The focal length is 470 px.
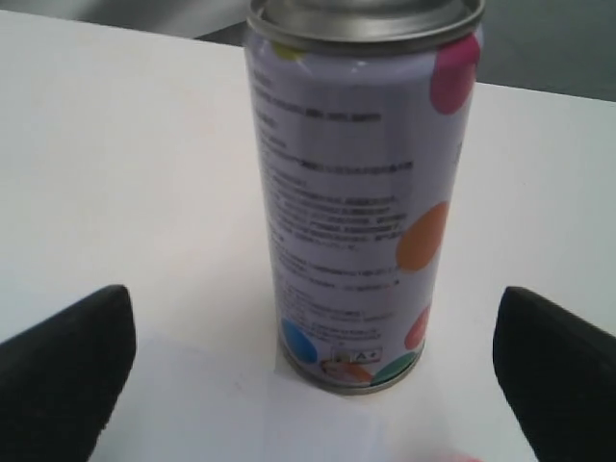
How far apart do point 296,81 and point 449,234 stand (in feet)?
0.53

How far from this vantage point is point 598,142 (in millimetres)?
301

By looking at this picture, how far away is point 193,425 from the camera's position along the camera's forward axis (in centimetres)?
16.6

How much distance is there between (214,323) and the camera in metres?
0.20

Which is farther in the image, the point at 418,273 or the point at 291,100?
the point at 418,273

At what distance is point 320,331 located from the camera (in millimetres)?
158

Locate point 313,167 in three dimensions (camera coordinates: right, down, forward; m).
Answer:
(0.002, -0.011, 0.116)

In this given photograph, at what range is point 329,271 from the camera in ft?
0.45

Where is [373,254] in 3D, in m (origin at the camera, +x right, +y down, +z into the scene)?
(0.019, 0.012, 0.132)

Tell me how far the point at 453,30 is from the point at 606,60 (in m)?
0.59

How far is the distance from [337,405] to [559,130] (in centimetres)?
24.6

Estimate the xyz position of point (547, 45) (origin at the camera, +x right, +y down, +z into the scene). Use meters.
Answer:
(0.295, -0.205, 0.588)

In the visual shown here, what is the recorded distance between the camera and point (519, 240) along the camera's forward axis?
236 mm

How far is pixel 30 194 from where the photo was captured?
27.6 cm

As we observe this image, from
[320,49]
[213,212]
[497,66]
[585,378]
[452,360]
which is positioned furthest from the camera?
[497,66]

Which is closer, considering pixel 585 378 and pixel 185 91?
pixel 585 378

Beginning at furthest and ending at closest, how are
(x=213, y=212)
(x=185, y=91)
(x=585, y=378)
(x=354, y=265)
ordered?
(x=185, y=91) > (x=213, y=212) > (x=354, y=265) > (x=585, y=378)

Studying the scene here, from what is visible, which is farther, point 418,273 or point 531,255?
point 531,255

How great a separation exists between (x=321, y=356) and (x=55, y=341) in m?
0.10

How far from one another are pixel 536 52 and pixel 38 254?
59.4cm

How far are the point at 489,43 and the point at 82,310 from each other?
0.63 metres

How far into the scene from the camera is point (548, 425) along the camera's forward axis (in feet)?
0.28

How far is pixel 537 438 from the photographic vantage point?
0.09m
